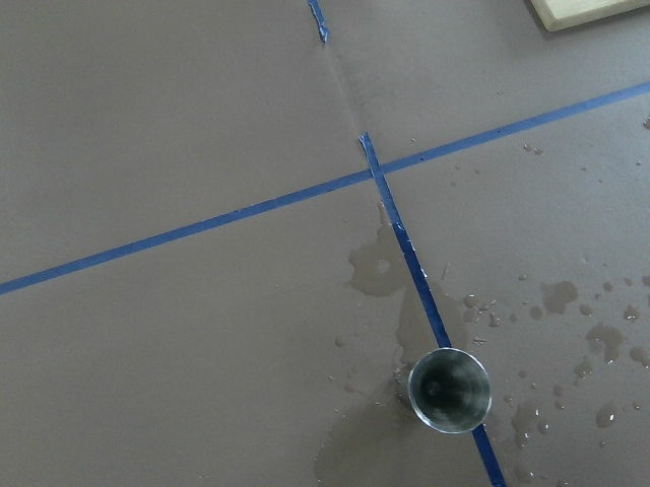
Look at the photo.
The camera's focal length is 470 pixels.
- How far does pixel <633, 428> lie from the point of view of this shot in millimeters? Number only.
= 367
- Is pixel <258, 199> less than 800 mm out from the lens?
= yes
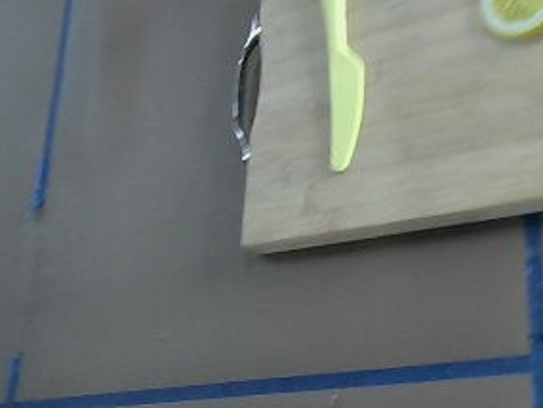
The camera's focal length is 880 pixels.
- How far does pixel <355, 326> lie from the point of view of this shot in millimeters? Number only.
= 517
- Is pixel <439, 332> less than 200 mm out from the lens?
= no
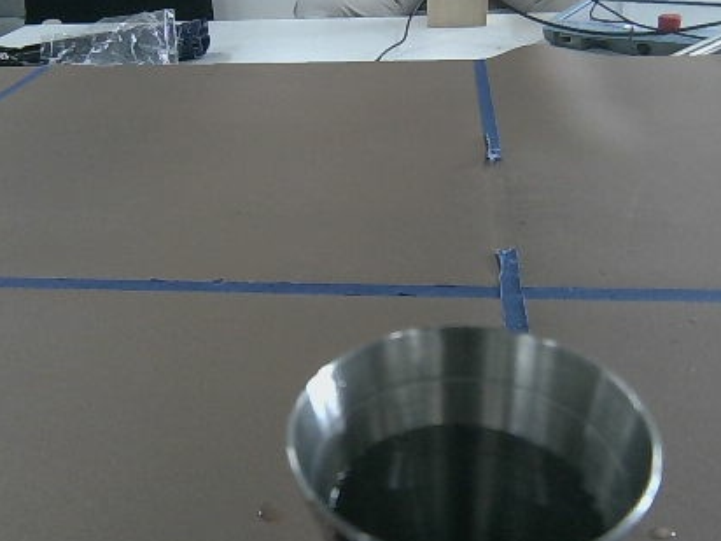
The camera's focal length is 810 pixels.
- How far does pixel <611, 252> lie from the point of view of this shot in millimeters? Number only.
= 393
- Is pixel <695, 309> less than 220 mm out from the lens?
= no
